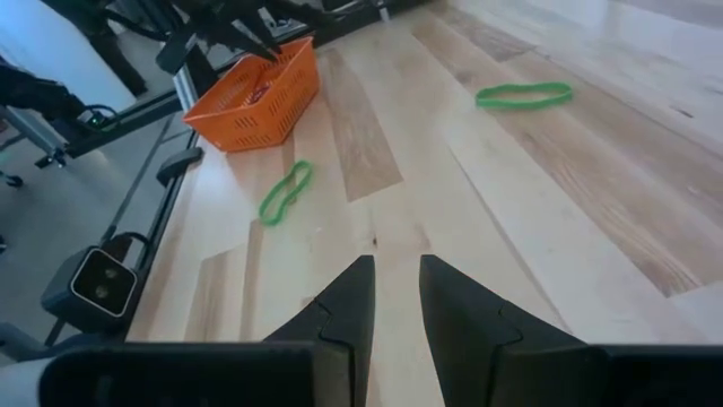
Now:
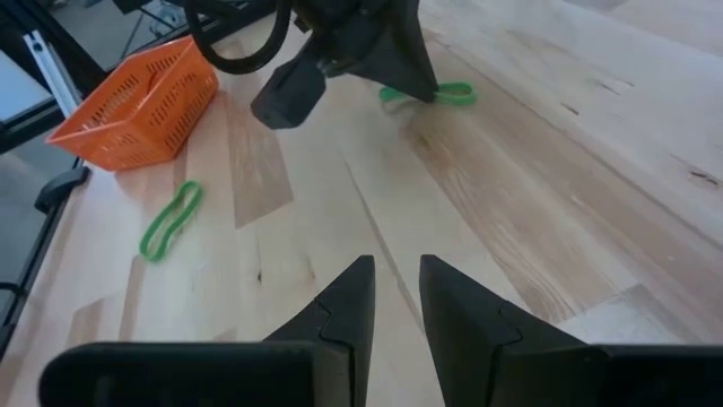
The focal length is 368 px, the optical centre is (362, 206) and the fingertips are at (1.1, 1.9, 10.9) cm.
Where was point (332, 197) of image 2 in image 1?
[441, 180]
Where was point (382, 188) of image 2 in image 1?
[491, 174]
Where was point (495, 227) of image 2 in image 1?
[607, 210]
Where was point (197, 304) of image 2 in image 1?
[315, 261]
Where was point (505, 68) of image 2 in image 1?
[609, 75]
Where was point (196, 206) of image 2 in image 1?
[308, 182]
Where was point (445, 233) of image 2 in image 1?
[557, 213]
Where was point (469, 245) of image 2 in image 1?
[581, 224]
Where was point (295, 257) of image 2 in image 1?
[408, 227]
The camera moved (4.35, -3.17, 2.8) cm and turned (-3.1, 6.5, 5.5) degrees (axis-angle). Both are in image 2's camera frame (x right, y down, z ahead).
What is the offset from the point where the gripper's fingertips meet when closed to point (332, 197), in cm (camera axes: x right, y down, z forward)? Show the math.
Same point in image 1: (441, 180)
Lens distortion: small
Corrected for the turn = (441, 180) rotated by (3.1, -6.5, -5.5) degrees = (395, 155)
Disparity in x = 395 − 332 = 63 px
Pixels from centre = 395 − 362 = 33 px
Depth = (focal length × move right − pixels from centre × move ahead) ÷ disparity = (368 × 4.35 − 33 × 2.8) ÷ 63 = (1600.8 − 92.4) ÷ 63 = 1508.4 ÷ 63 = 23.9 cm
Right of the camera = (x − centre x) × depth ÷ focal length = (332 − 362) × 23.9 ÷ 368 = -1.9 cm
Down from the camera = (y − centre y) × depth ÷ focal length = (197 − 206) × 23.9 ÷ 368 = -0.6 cm
Offset = (right, down, depth) − fingertips = (-1.9, -0.6, 23.9) − (1.1, 1.9, 10.9) = (-3.0, -2.5, 13.0) cm
Between the fingers? no
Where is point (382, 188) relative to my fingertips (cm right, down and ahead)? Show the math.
Same point in image 1: (491, 174)
Lens distortion: small
Corrected for the turn = (491, 174) rotated by (3.1, -6.5, -5.5) degrees = (442, 145)
Disparity in x = 442 − 382 = 60 px
Pixels from centre = 442 − 362 = 80 px
Depth = (focal length × move right − pixels from centre × move ahead) ÷ disparity = (368 × 4.35 − 80 × 2.8) ÷ 60 = (1600.8 − 224) ÷ 60 = 1376.8 ÷ 60 = 22.9 cm
Right of the camera = (x − centre x) × depth ÷ focal length = (382 − 362) × 22.9 ÷ 368 = 1.2 cm
Down from the camera = (y − centre y) × depth ÷ focal length = (188 − 206) × 22.9 ÷ 368 = -1.1 cm
Offset = (right, down, depth) − fingertips = (1.2, -1.1, 22.9) − (1.1, 1.9, 10.9) = (0.1, -3.0, 12.0) cm
Between the fingers? no
